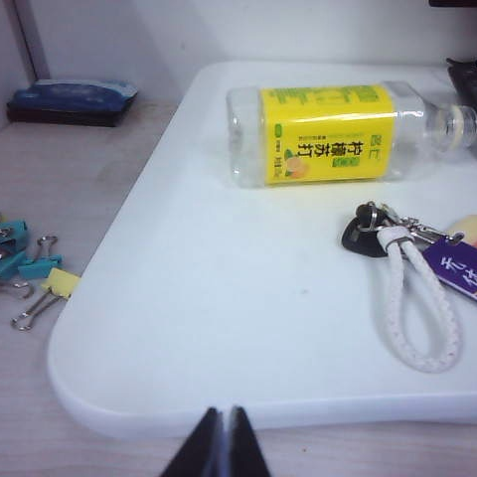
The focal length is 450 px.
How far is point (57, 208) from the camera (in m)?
0.393
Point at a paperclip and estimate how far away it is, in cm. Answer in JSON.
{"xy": [60, 283], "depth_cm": 31.2}
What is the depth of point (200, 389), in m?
0.189
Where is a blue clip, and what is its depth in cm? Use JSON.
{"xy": [4, 268], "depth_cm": 31.5}
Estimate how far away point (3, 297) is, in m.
0.306
